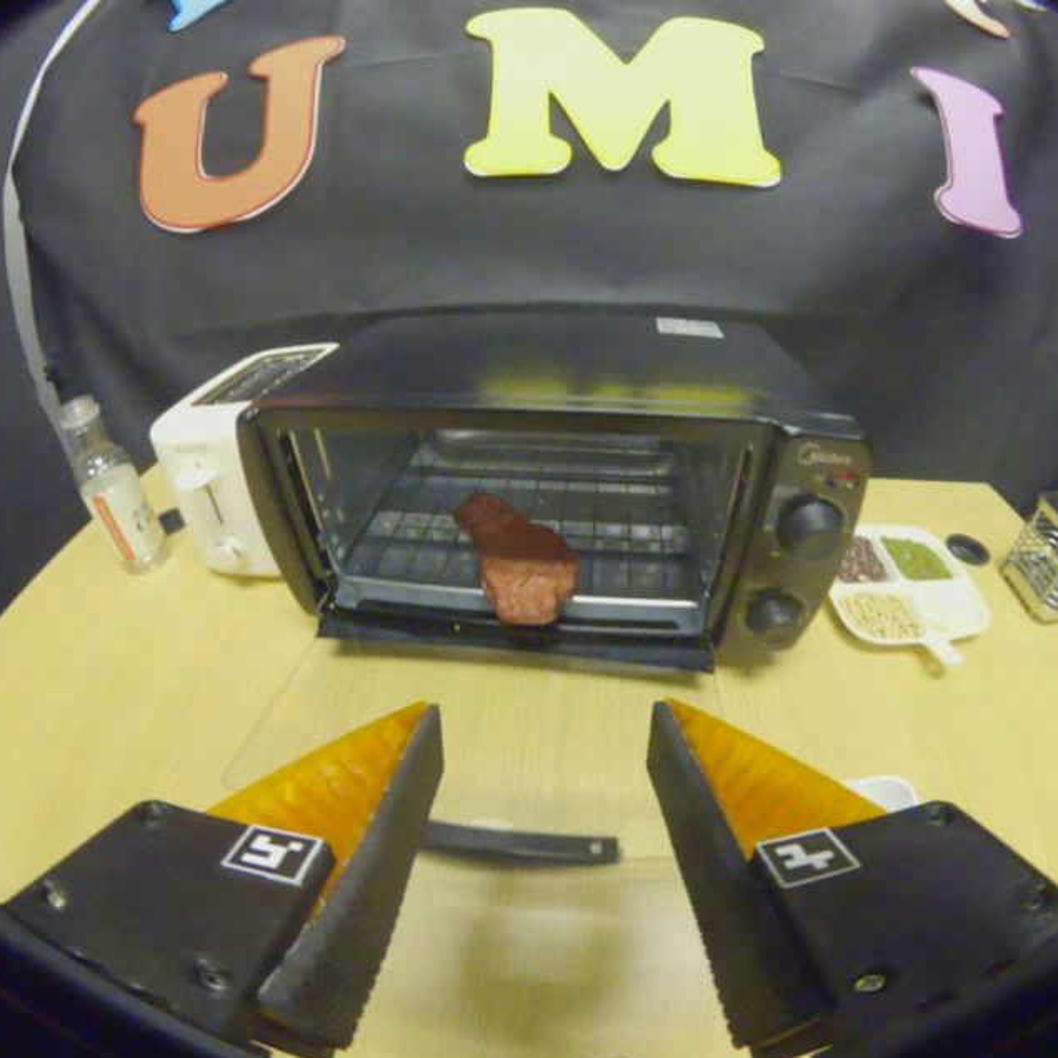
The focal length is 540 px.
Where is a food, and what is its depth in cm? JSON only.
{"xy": [520, 560], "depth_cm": 32.7}
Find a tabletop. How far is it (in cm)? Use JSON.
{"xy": [139, 710], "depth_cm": 26.2}
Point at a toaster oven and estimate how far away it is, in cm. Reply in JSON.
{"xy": [567, 487], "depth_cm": 44.8}
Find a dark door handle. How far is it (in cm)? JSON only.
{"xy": [524, 845], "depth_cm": 19.6}
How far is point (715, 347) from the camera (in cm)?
34.0
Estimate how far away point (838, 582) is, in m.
0.382
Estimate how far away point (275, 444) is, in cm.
26.7
